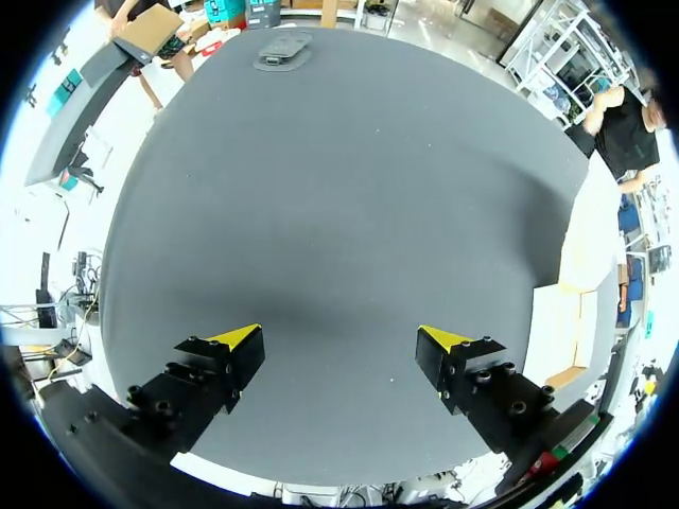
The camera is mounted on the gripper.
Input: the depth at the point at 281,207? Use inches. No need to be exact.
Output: Depth: 8 in.
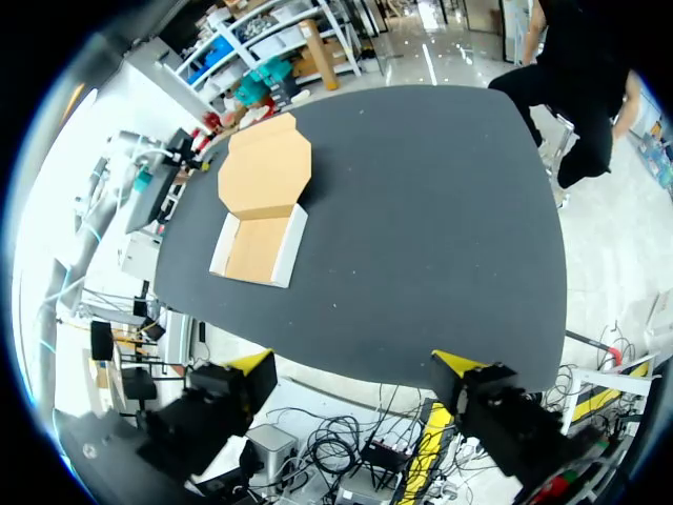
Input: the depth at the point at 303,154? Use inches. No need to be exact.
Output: Depth: 13 in.
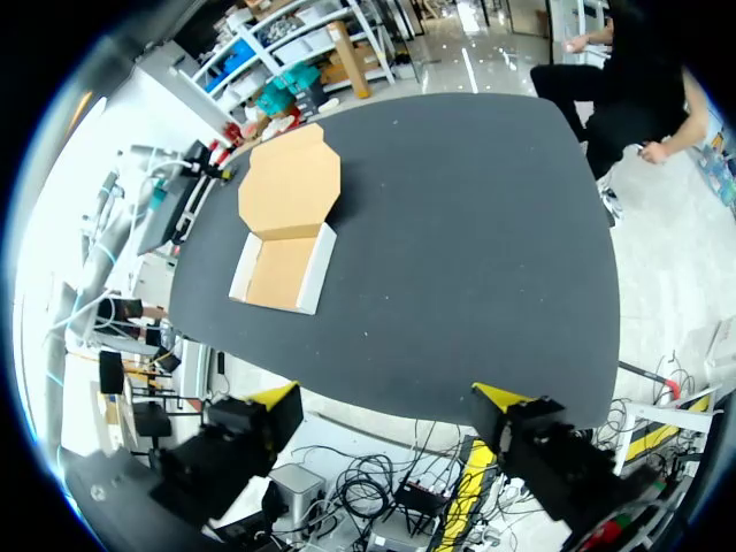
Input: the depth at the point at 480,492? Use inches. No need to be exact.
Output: Depth: 29 in.
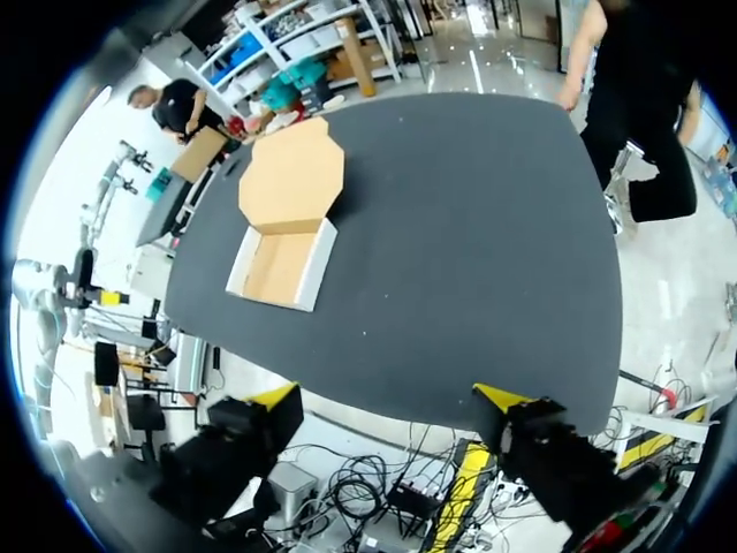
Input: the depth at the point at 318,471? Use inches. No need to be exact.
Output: Depth: 36 in.
